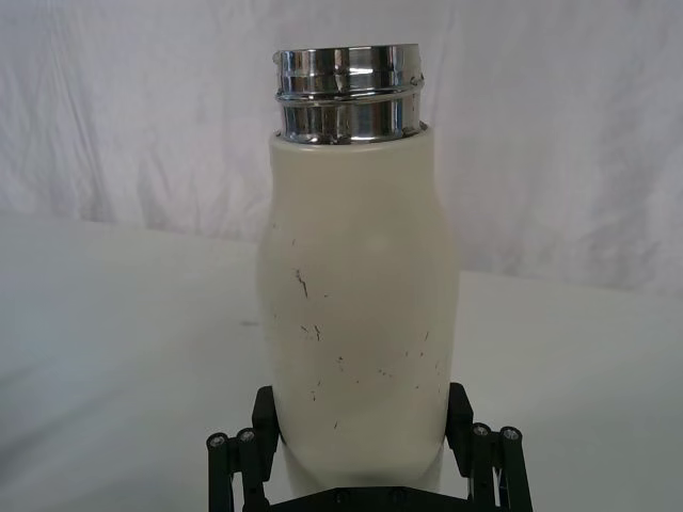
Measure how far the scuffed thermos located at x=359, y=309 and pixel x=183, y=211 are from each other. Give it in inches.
distance from the scuffed thermos located at x=359, y=309 to pixel x=183, y=211 is roughly 23.2 inches
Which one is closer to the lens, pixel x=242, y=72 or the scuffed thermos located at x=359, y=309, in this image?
From the camera's viewpoint, the closer of pixel x=242, y=72 and the scuffed thermos located at x=359, y=309 is the scuffed thermos located at x=359, y=309.
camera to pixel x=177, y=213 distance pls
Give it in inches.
The depth of pixel x=177, y=213 is 25.6 inches.
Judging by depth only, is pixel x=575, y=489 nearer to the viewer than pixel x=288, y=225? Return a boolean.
false
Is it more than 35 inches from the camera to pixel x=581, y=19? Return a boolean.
false
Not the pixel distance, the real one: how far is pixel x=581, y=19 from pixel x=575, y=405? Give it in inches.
Pixel x=581, y=19 and pixel x=575, y=405 sit about 13.8 inches from each other.
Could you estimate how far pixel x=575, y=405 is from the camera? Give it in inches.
The camera sees pixel x=575, y=405 at a depth of 11.5 inches.
